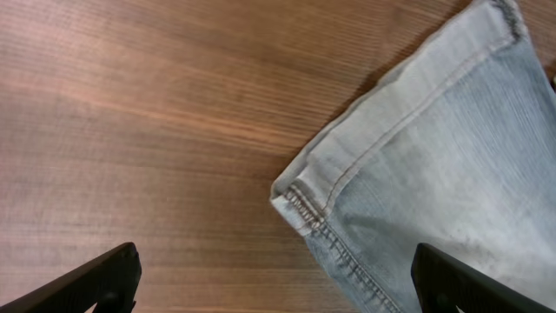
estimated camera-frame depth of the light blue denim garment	20.1 cm
